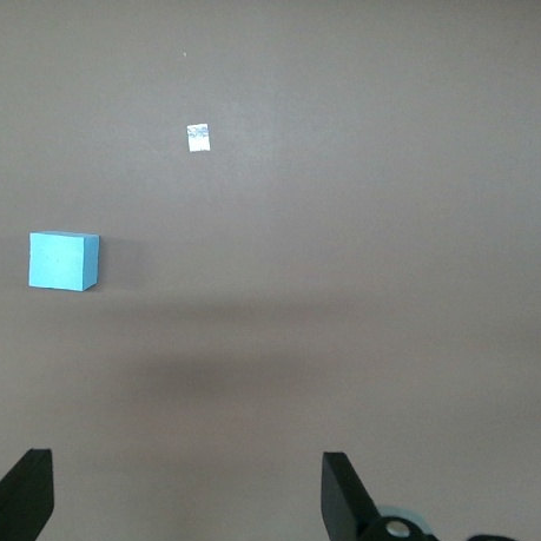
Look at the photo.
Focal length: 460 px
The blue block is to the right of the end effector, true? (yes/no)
no
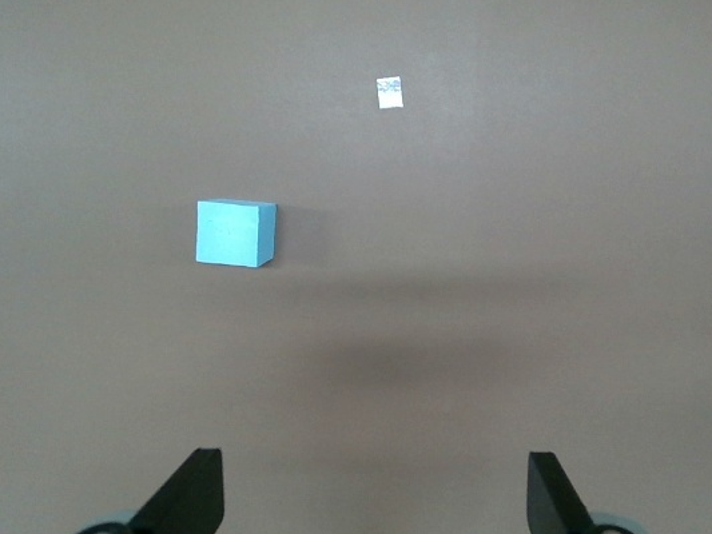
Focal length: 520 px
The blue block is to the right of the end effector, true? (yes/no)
no
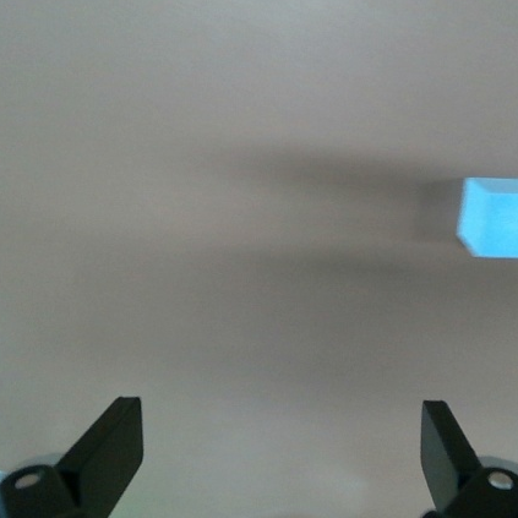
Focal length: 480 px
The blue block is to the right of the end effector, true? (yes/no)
yes
